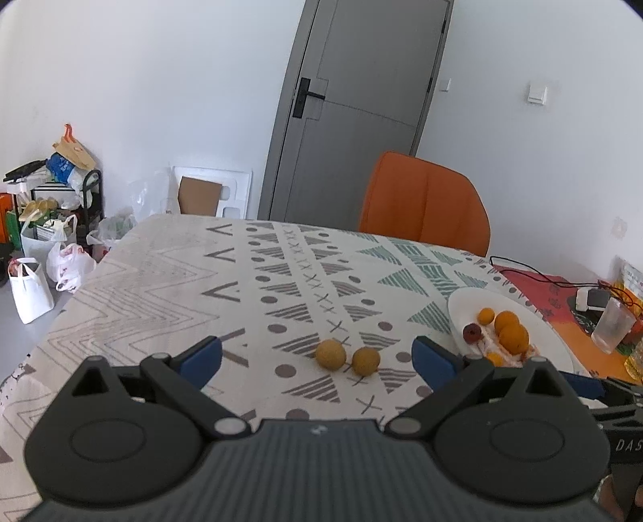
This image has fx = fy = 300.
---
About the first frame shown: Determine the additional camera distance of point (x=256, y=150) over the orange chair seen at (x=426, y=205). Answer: 67.6cm.
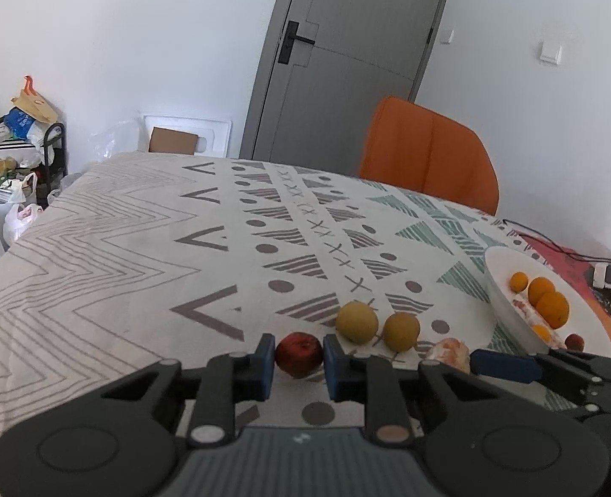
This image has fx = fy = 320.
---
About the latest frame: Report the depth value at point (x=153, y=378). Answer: 8.3cm.
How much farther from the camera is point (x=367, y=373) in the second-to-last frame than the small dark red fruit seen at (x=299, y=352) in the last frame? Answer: 12.3cm.
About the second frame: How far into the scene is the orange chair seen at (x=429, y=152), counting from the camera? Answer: 79.7cm.
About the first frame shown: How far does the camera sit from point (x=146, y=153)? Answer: 139.1cm.
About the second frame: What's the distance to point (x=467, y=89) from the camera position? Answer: 121.7cm.
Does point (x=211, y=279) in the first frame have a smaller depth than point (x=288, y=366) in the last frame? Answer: No.
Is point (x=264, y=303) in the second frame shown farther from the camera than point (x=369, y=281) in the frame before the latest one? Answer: No.
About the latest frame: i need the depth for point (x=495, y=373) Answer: 18.1cm.
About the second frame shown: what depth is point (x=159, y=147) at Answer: 141.0cm.
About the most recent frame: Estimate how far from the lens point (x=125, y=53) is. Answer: 114.1cm.
